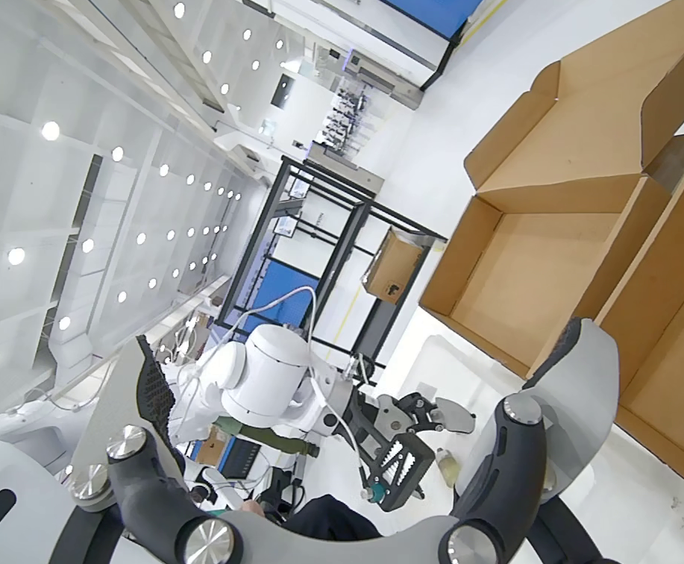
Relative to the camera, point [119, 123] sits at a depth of 4.30 meters.
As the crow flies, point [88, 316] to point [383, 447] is 5.54 meters.
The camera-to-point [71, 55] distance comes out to 3.47 meters.
